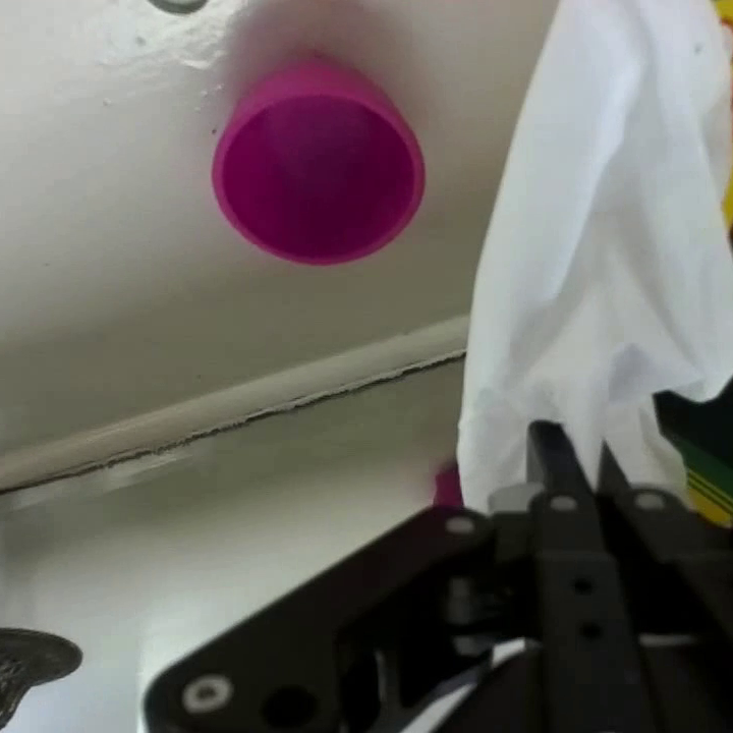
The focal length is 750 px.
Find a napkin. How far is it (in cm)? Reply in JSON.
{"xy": [611, 205], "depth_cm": 14.7}
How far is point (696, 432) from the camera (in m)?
0.321
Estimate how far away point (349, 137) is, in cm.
23.0
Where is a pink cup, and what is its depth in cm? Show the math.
Location: (317, 162)
Edge pixels: (244, 95), (390, 241)
Size in the image = sqrt((390 - 244)^2 + (241 - 95)^2) = 206 px
Real size ≈ 5.9 cm
Depth = focal length * real size / size in the image = 750 * 5.9 / 206 = 21.5 cm
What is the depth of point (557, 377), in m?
0.155
